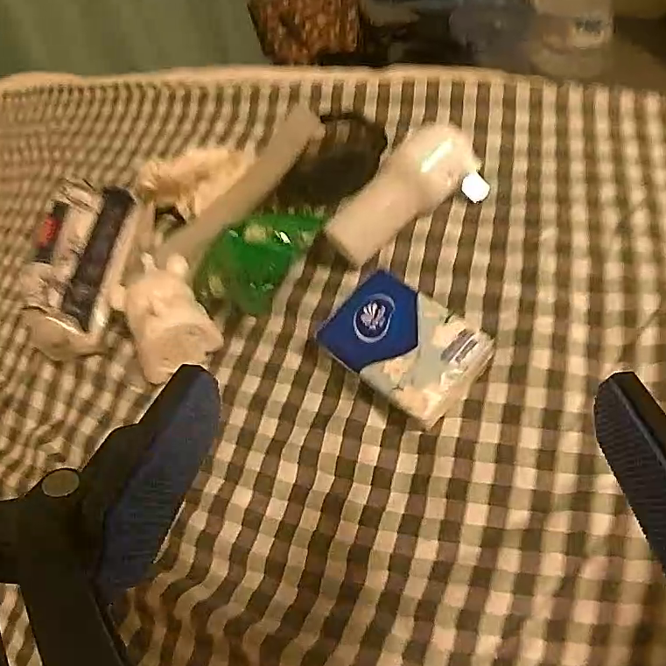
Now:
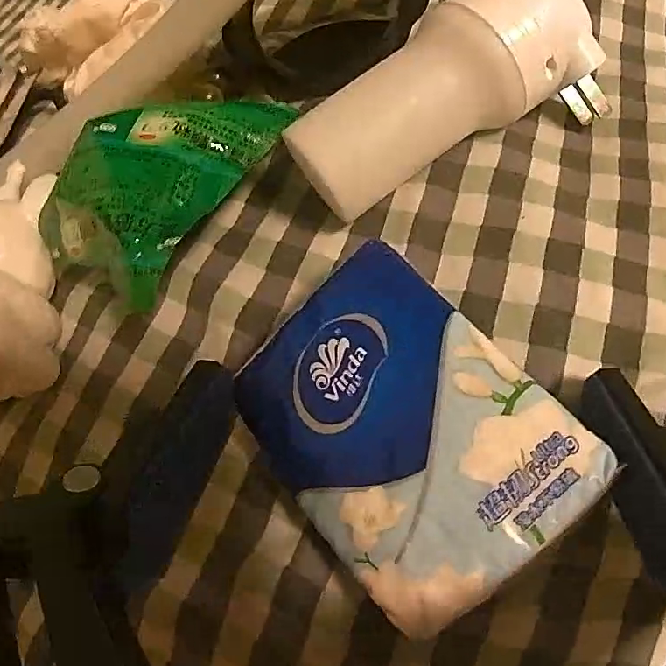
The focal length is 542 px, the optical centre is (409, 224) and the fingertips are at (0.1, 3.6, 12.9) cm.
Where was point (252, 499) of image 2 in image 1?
[329, 394]
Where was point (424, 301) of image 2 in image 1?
[404, 289]
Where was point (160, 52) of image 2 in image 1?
[249, 195]
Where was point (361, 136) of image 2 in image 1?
[360, 225]
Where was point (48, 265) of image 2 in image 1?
[202, 306]
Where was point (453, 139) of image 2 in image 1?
[406, 220]
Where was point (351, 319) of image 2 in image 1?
[376, 297]
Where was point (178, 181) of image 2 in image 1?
[269, 258]
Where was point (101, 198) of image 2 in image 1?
[233, 267]
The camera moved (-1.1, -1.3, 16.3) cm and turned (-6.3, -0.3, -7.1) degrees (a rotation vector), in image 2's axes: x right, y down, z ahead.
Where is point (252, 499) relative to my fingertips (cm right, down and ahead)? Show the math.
Same point in image 1: (329, 394)
Lens distortion: too large to triangulate
Depth by eye ≈ 10.8 cm
Right of the camera ≈ -3.6 cm
Down from the camera ≈ 6.2 cm
From the fingertips = (right, down, depth) - fingertips = (-3.6, 6.2, 10.8) - (0.1, 3.6, 12.9) = (-3.7, 2.6, -2.1) cm
If I closed now, would that point be between the fingertips? no
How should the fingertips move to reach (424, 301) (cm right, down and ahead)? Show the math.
Same point in image 1: (404, 289)
Lens distortion: small
With the camera's turn undone = (404, 289) rotated by (6.3, 0.3, 7.1) degrees = (403, 228)
Shift in y = 228 - 301 = -73 px
Pixels from centre = 228 - 224 = 4 px
Depth = (focal length · move down - pixels from centre · move ahead) / shift = (542 · (-1.3) - 4 · 16.3) / (-73) = (-704.6 - 65.2) / (-73) = -769.8 / (-73) = 10.5 cm
Right of the camera = (x - centre x) · depth / focal length = (424 - 409) · 10.5 / 542 = 0.3 cm
Down from the camera = (y - centre y) · depth / focal length = (301 - 224) · 10.5 / 542 = 1.5 cm
From the fingertips = (right, down, depth) - fingertips = (0.3, 1.5, 10.5) - (0.1, 3.6, 12.9) = (0.2, -2.1, -2.4) cm
If I closed now, would that point be between the fingertips? no
